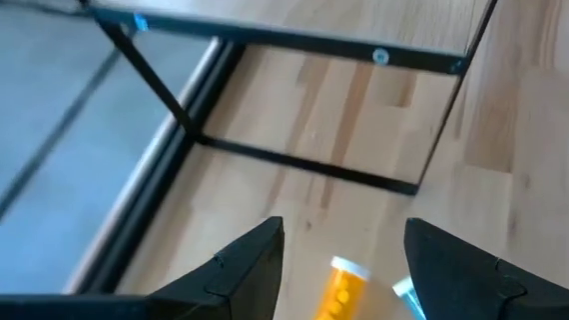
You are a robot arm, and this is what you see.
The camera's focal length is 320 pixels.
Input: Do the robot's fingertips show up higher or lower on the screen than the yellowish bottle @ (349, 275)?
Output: higher
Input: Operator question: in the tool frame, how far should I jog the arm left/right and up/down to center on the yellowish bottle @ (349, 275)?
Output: right by 0.8 cm, down by 7.9 cm
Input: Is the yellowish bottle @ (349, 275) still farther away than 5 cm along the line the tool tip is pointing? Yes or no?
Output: yes
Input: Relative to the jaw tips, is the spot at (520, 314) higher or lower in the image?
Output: lower
